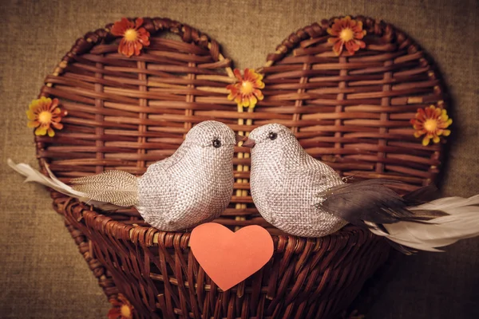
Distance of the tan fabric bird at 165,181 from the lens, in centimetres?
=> About 29.2 cm.
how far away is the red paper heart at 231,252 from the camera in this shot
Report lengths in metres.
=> That's 0.279 m.
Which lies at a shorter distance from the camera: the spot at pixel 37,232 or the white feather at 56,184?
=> The nearer one is the white feather at 56,184.
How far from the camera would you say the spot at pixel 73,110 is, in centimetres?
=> About 37.9 cm from the camera.
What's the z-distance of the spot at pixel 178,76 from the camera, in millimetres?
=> The depth is 386 mm.
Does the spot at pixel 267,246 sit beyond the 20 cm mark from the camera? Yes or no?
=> Yes.
